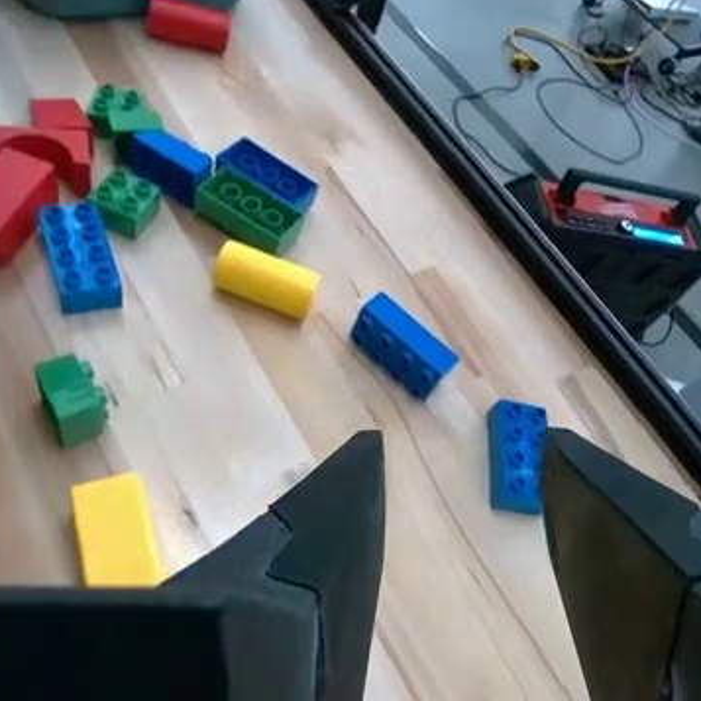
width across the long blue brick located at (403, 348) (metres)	0.035
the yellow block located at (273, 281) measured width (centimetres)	3.0
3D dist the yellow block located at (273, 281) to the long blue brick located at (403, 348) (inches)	3.4
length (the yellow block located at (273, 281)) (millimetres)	61
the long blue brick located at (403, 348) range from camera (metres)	0.381
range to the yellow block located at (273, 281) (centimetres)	38.2
